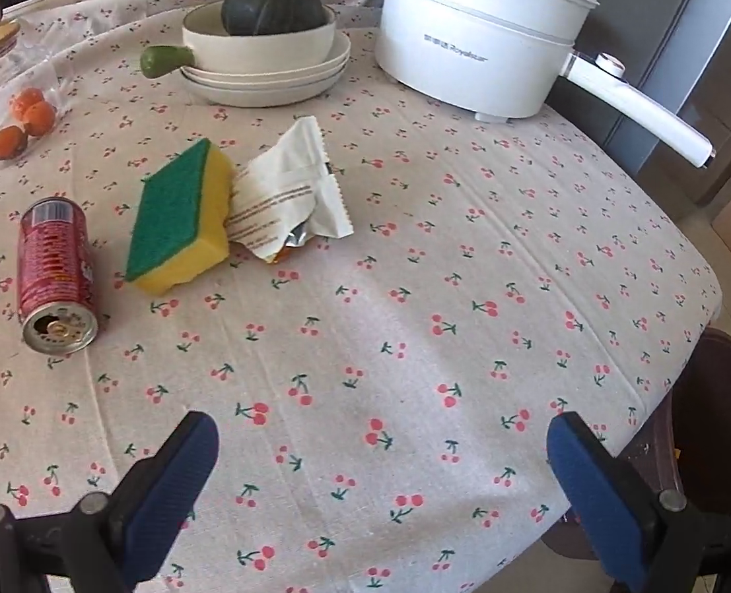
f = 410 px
Q1. Tell me how far into the scene the spot at 581,149 sits, measured from the camera. No need to be exact.
A1. approximately 410 mm

Q2. Where along the depth axis is the spot at 591,459, counting from the camera? No need to be exact.
A2. approximately 79 mm

Q3. distance camera the spot at 420,135
No need to be exact.
A3. approximately 354 mm

